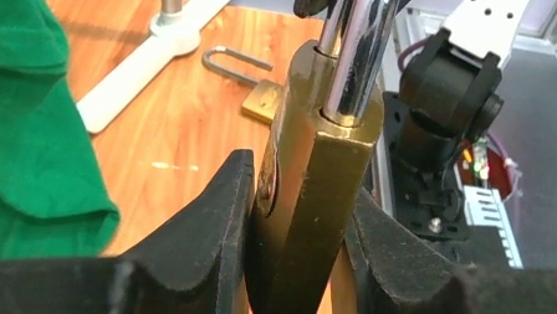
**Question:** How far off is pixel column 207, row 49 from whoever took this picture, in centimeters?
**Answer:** 64.0 cm.

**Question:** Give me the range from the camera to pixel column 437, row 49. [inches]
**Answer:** 17.7 in.

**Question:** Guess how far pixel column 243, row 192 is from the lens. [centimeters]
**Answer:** 12.1 cm.

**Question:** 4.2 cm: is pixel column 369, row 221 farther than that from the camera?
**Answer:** Yes.

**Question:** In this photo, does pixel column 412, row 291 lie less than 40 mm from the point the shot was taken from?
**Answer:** No.

